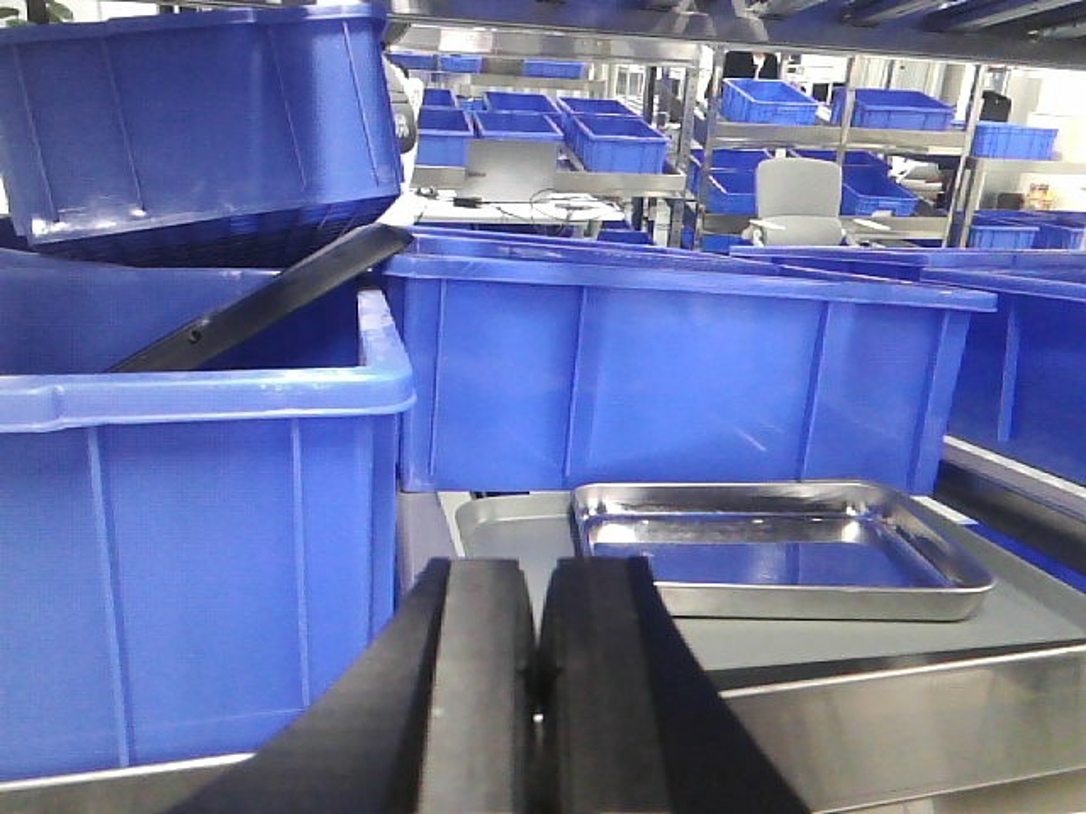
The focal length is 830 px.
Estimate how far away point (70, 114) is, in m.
0.669
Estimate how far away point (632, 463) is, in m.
0.634
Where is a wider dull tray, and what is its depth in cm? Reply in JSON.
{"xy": [509, 529], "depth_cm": 57.1}
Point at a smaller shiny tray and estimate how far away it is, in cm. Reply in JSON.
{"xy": [781, 551], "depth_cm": 55.5}
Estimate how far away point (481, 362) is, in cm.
58.0
